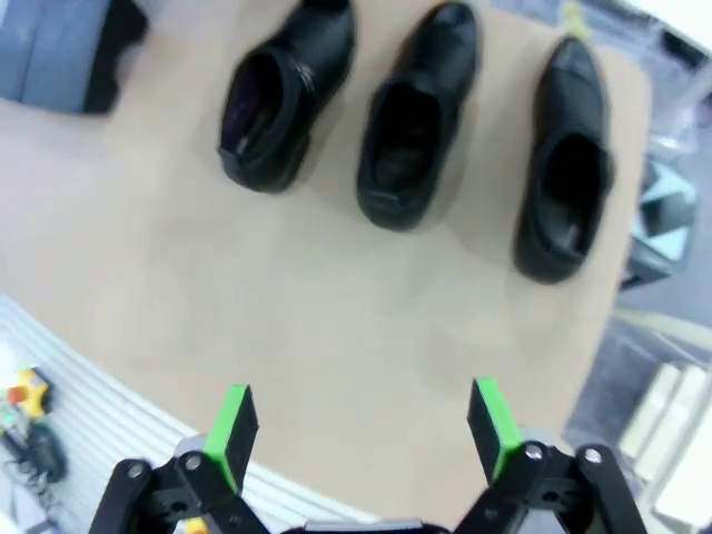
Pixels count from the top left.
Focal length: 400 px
How far off is pixel x=478, y=181 from whoever took this picture, in inches?
approximately 15.1 in
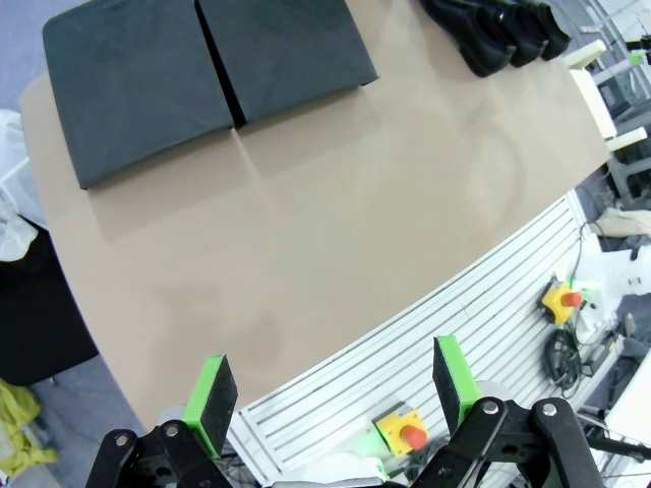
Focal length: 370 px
How far off is pixel x=452, y=22 from whoever took this picture, in inches?
approximately 23.6 in
